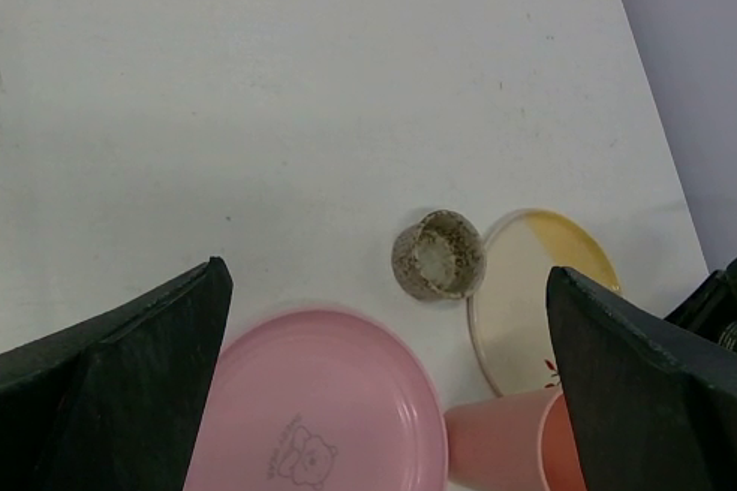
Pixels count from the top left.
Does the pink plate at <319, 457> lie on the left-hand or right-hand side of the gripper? left
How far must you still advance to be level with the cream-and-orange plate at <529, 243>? 25.3 cm
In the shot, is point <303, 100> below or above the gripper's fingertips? above
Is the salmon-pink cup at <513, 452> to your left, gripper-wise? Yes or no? no
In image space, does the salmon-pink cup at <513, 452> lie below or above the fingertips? below
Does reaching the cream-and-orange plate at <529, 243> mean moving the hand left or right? right
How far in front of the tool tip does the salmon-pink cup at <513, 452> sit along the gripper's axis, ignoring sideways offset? 3.4 cm
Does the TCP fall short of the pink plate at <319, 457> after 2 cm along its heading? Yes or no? yes
